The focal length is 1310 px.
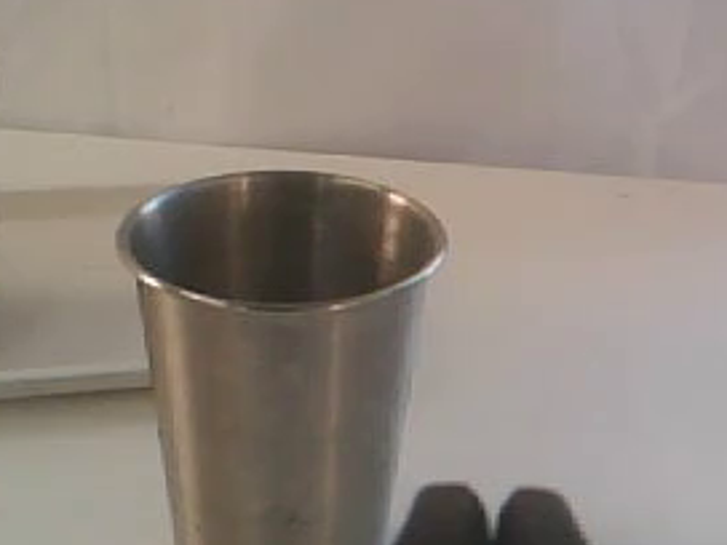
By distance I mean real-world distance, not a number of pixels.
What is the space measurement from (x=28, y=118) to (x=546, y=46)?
0.980ft

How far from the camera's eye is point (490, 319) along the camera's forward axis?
1.915 feet

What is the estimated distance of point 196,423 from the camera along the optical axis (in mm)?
360

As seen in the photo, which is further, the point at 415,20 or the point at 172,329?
the point at 415,20

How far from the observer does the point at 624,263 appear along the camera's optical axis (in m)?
0.641

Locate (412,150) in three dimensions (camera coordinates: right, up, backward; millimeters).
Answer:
(29, 70, -760)

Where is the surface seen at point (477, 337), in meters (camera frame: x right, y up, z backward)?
(0.049, -0.028, -0.569)

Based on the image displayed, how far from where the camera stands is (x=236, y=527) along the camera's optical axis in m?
0.376

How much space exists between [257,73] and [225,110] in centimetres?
3.0

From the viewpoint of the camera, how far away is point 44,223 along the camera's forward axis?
0.656m

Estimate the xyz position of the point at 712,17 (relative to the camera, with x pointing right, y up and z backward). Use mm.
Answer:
(190, 139, -706)

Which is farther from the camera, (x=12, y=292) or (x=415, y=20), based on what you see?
(x=415, y=20)

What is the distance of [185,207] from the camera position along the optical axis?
394 millimetres

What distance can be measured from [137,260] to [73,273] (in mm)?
261

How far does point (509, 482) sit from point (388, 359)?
0.442 feet

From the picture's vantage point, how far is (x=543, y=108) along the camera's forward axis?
0.739 meters

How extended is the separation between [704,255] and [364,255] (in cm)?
29.6

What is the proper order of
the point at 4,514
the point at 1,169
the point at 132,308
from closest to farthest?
the point at 4,514 < the point at 132,308 < the point at 1,169

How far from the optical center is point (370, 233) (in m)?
0.405

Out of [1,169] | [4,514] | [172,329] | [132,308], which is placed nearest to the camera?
[172,329]

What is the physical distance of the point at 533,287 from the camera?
24.18 inches

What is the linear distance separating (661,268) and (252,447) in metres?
0.332

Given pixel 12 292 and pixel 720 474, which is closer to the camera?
pixel 720 474
